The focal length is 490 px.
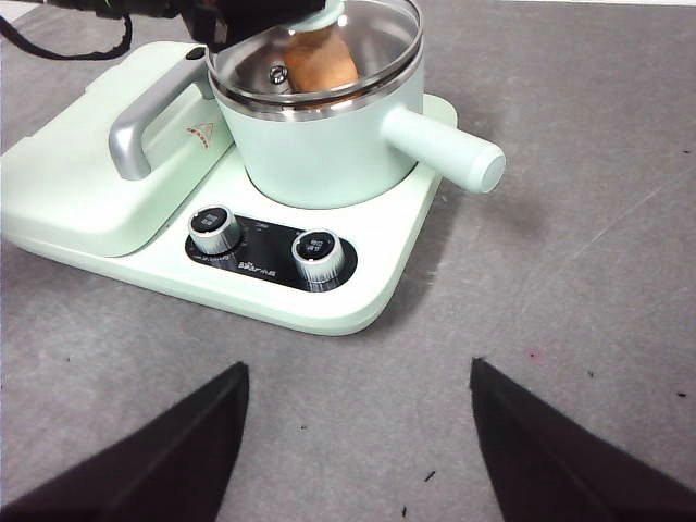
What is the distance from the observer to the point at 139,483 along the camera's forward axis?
73 mm

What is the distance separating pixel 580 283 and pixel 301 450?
0.233 metres

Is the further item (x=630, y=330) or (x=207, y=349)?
(x=207, y=349)

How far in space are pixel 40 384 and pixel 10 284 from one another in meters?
0.126

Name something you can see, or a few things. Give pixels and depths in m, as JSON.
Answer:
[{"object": "orange-brown potato", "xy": [320, 64], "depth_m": 0.349}]

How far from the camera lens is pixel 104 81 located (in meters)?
0.488

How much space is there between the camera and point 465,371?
0.333m

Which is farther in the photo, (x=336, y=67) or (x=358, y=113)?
(x=336, y=67)

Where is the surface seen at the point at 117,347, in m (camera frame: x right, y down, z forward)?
(-0.185, 0.068, 0.383)

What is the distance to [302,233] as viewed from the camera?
0.334 meters

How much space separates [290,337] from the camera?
369mm

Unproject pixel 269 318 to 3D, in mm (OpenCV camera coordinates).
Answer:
(-61, 41, 339)

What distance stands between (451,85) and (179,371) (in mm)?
414

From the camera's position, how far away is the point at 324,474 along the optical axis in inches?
11.88

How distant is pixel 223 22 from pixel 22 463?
321mm

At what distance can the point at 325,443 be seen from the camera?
31.4 cm

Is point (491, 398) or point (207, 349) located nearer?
point (491, 398)

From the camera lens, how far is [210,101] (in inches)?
16.63
